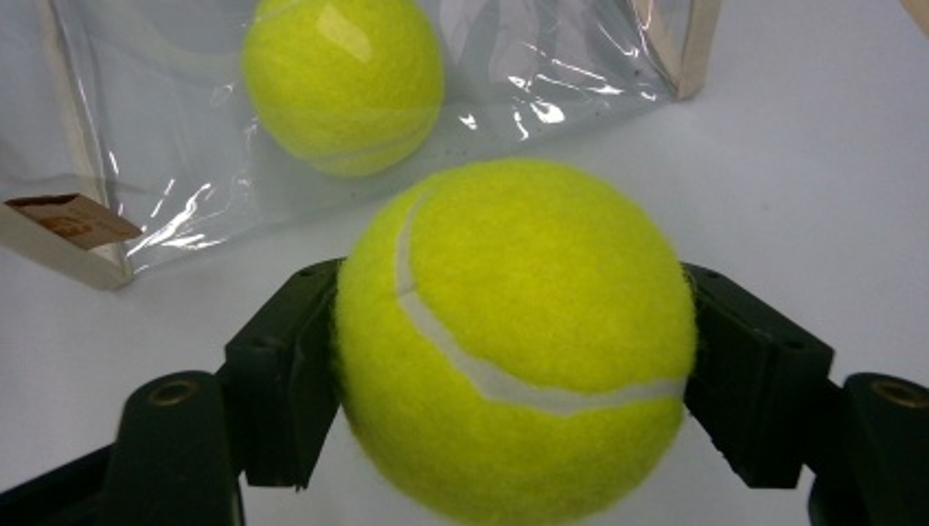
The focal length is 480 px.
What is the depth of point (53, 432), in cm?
16.7
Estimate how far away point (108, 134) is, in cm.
19.6
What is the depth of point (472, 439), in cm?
6.5
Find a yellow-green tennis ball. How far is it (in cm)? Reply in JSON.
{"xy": [518, 329], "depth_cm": 6.6}
